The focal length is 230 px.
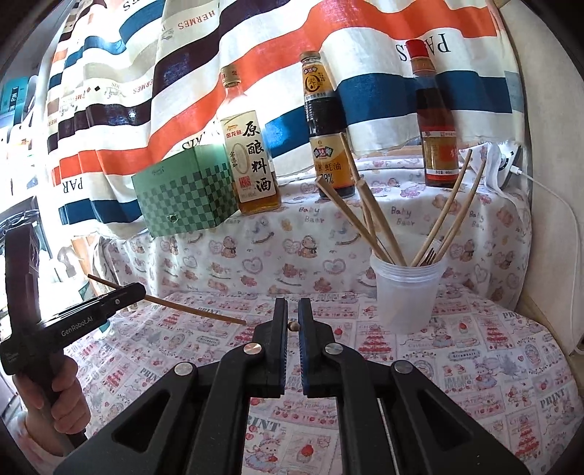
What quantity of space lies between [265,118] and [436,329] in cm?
41.7

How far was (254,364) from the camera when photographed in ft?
0.229

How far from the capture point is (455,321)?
0.769 feet

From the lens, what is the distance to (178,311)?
39.0 centimetres

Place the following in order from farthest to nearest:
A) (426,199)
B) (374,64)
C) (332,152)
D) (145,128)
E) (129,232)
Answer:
(129,232) > (145,128) > (332,152) > (426,199) > (374,64)

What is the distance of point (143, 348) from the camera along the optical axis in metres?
0.292

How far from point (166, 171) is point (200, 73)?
22.7 cm

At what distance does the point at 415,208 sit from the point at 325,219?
0.434 feet

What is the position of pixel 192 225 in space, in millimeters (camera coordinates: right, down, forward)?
(-169, -36, 351)

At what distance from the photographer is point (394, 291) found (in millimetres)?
227

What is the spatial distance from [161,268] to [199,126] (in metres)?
0.319

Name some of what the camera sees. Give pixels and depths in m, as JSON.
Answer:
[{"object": "green checked box", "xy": [186, 197], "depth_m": 0.327}, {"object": "cup", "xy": [407, 292], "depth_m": 0.218}]

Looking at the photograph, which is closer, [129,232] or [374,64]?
[374,64]

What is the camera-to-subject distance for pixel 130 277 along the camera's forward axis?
51.1 centimetres

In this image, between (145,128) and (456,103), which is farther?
(145,128)

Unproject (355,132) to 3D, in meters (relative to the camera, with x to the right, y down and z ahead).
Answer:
(0.087, -0.156, 0.271)

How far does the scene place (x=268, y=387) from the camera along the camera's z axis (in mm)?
61

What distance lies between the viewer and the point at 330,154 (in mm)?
307
